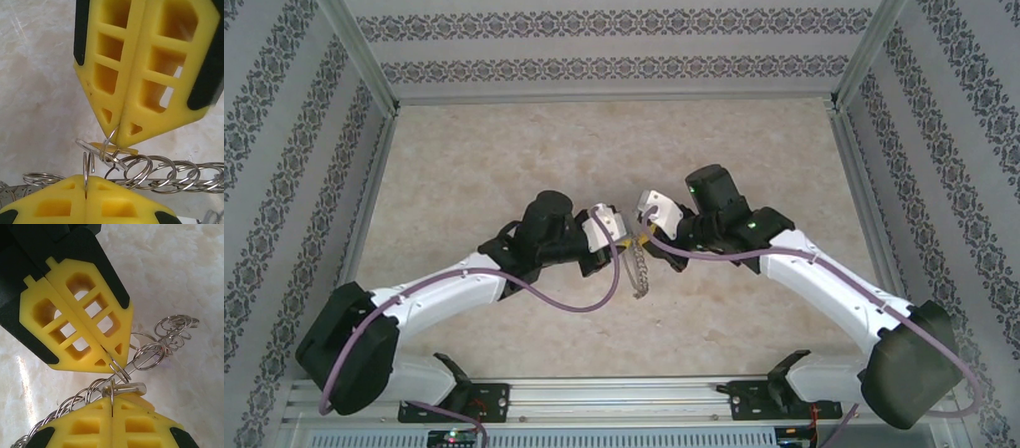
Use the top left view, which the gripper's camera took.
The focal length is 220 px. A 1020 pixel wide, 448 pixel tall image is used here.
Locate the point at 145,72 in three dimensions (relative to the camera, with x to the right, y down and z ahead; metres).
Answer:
(0.010, -0.012, 0.071)

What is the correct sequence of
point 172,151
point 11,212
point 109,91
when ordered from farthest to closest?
point 172,151 → point 109,91 → point 11,212

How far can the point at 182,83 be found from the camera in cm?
6.6

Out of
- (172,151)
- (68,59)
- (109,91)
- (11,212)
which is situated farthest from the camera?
(68,59)

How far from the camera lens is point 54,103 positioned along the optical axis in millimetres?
328

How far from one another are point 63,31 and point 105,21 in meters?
0.39

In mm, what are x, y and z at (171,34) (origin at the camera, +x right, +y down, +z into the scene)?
(18, -24, 69)

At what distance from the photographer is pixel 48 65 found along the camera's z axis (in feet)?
1.25

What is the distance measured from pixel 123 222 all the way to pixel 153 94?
4.2 centimetres

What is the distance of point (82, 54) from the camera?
0.08 metres

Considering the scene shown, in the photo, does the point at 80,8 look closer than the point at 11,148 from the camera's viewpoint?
Yes

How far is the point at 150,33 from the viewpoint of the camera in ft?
0.21

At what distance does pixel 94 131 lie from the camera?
0.968ft

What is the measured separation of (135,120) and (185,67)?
25 millimetres

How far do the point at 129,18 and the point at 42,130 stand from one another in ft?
0.86

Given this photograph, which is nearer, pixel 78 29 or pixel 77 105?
pixel 78 29

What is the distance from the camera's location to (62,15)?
1.536 feet

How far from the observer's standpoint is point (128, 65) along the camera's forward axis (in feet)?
0.24

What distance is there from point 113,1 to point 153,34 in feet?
0.06

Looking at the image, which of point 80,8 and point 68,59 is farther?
point 68,59

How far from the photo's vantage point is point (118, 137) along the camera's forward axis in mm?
87

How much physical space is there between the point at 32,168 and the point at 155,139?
0.517ft

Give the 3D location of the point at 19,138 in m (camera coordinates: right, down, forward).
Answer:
(-0.129, 0.037, 0.298)
